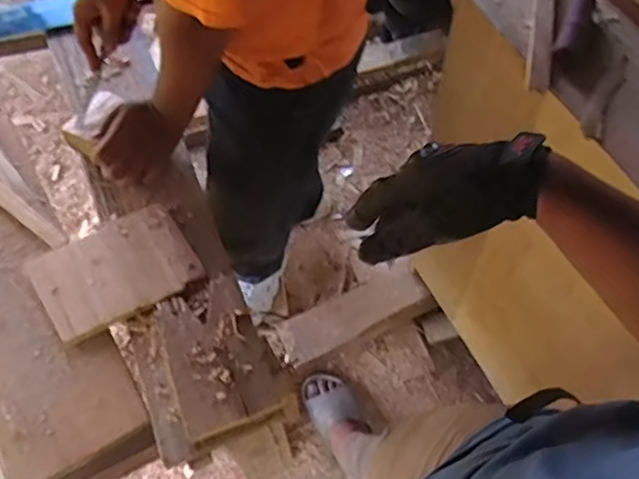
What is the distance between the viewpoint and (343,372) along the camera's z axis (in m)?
1.488

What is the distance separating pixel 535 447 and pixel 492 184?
193mm

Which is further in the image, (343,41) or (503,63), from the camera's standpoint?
(343,41)

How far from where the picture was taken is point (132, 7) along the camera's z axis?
0.930m

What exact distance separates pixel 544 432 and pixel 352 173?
1405 mm

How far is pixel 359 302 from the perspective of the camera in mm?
1491

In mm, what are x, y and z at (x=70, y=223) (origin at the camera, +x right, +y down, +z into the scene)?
(-706, -46, 1841)

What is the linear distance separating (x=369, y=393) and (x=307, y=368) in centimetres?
16.5

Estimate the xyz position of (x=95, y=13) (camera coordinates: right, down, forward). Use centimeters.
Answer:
(-31.5, -32.4, 90.9)

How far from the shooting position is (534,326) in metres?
1.006

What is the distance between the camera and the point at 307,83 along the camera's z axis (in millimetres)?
933

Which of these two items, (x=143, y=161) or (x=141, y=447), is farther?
(x=143, y=161)

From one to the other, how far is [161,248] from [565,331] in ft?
2.084

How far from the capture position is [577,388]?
0.927m

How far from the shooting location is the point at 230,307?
845mm

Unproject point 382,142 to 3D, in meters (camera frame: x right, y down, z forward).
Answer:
(0.201, -0.301, 1.850)

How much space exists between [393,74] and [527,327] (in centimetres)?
110.3

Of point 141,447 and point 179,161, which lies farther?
point 179,161

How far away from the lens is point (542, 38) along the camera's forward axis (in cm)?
72.3

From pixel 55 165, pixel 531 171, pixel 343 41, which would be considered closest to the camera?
pixel 531 171

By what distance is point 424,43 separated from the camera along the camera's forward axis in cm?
186.2

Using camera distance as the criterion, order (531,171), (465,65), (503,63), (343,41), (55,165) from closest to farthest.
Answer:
(531,171) → (503,63) → (465,65) → (343,41) → (55,165)

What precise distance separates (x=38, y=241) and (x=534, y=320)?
0.785 m
